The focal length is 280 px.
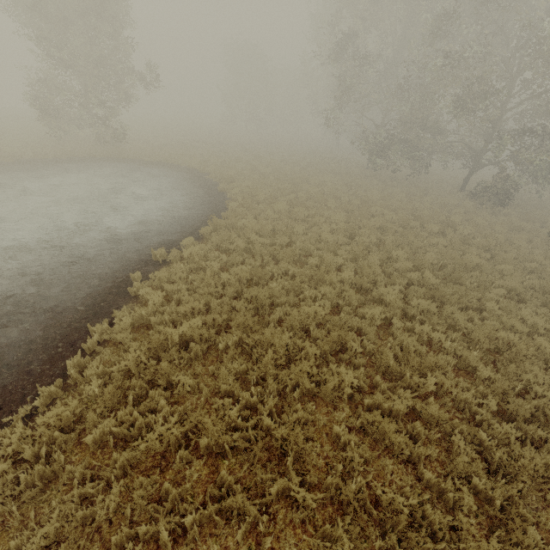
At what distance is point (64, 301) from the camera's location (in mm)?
7016

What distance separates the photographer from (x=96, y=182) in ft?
52.1

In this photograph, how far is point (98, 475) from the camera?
3.93 meters

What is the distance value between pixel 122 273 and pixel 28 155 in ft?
57.7

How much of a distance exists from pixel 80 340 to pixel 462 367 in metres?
8.64

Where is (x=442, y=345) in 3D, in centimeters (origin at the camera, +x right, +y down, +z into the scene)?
(406, 170, 667)

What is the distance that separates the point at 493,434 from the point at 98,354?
7.67m

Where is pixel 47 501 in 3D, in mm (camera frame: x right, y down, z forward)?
(-3003, 2991, 3633)

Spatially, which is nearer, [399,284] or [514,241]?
[399,284]

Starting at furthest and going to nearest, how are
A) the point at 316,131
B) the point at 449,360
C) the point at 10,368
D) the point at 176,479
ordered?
the point at 316,131 > the point at 449,360 > the point at 10,368 > the point at 176,479

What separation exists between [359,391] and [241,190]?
13.0m

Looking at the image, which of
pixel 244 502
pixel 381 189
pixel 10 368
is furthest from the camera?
pixel 381 189

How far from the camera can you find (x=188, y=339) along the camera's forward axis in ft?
19.9

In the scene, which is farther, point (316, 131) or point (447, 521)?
point (316, 131)

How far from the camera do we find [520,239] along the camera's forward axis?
13.4 meters

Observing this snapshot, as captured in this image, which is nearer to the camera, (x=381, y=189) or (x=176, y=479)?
(x=176, y=479)

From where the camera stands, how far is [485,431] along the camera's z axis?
4957mm

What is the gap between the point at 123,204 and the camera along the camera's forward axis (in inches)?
530

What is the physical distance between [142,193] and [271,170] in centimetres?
1030

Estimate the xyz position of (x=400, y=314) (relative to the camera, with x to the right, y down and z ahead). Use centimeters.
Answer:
(369, 115, 805)

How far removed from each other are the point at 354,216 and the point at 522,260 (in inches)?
288
